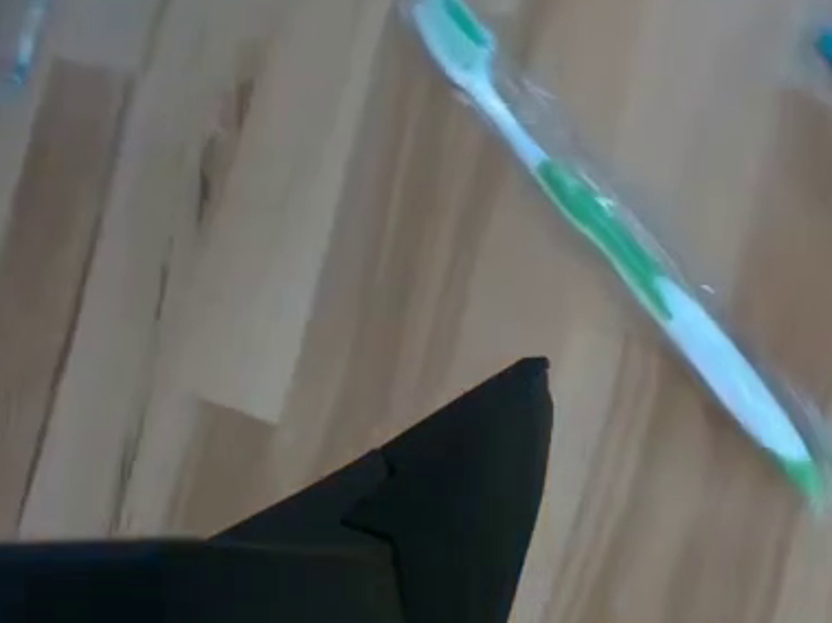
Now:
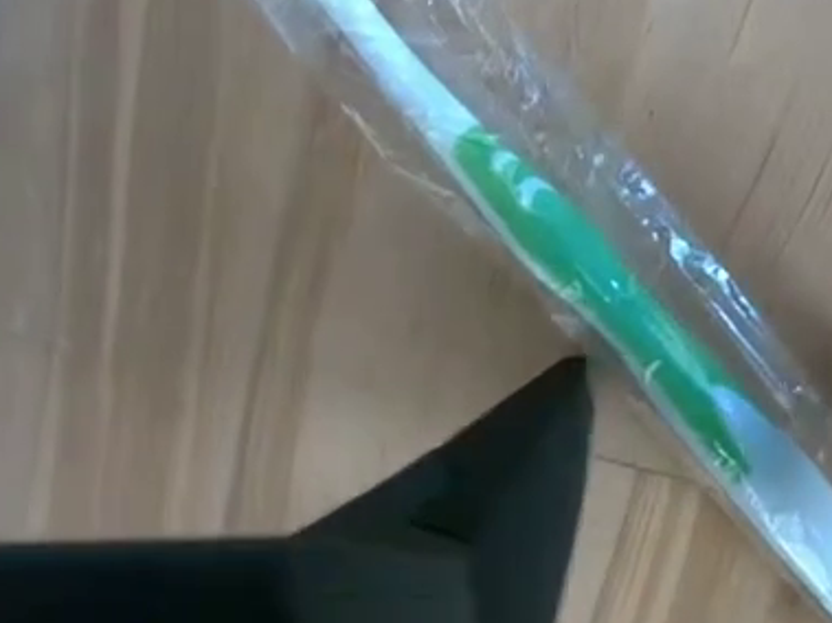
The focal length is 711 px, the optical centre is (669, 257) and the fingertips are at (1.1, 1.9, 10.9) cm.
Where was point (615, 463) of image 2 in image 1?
[611, 333]
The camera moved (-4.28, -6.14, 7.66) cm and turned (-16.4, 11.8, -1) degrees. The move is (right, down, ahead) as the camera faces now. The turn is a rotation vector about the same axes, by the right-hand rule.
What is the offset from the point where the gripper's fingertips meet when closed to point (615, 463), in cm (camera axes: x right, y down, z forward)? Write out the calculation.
Same point in image 1: (611, 333)
Lens distortion: small
With the camera's turn undone = (611, 333) rotated by (16.4, -11.8, 1) degrees = (457, 124)
Disparity in y = 124 − 463 = -339 px
Pixels from centre = 124 − 257 = -133 px
Depth = (focal length × move down − pixels from centre × move ahead) ÷ disparity = (711 × (-6.14) − (-133) × 7.66) ÷ (-339) = (-4365.54 − (-1018.78)) ÷ (-339) = -3346.76 ÷ (-339) = 9.9 cm
Right of the camera = (x − centre x) × depth ÷ focal length = (615 − 669) × 9.9 ÷ 711 = -0.8 cm
Down from the camera = (y − centre y) × depth ÷ focal length = (463 − 257) × 9.9 ÷ 711 = 2.9 cm
From the fingertips = (right, down, depth) − fingertips = (-0.8, 2.9, 9.9) − (1.1, 1.9, 10.9) = (-1.9, 1.0, -1.0) cm
Is that point where the fingertips would close? yes
